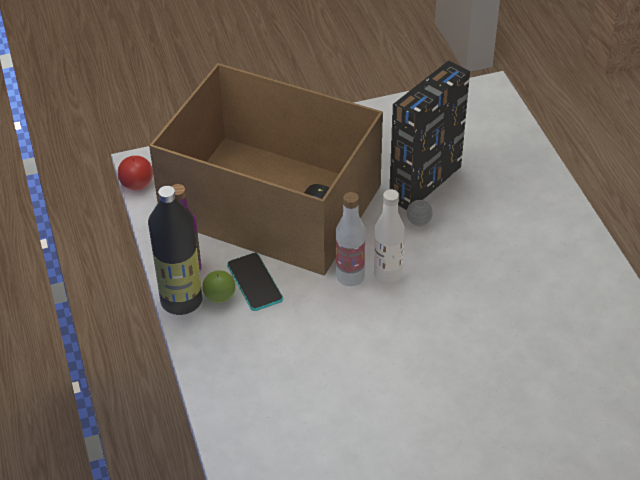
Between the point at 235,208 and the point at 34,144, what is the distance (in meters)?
1.714

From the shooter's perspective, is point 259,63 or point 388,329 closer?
point 388,329

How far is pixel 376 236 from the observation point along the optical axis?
2.584 metres

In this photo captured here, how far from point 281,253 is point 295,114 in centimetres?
33.5

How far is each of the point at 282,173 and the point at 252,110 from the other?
15.8 centimetres

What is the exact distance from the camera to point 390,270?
2.633 metres

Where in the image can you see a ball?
[419,212]

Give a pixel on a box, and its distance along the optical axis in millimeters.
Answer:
(428,133), 2693 millimeters

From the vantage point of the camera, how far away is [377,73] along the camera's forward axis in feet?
14.455

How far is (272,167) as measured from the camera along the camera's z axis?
290.8 cm

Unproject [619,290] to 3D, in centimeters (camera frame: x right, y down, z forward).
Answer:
(62.3, 10.5, 264.2)

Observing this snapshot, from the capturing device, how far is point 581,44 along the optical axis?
4505 mm

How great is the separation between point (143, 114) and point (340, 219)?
177.1 cm

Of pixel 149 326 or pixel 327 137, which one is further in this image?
pixel 149 326

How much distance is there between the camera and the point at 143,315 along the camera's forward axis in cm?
366.0

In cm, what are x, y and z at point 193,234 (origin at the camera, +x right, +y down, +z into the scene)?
(-24.7, -1.1, 248.7)

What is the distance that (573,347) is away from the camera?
2.540 metres

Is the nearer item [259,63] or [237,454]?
[237,454]

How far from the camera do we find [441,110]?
2688mm
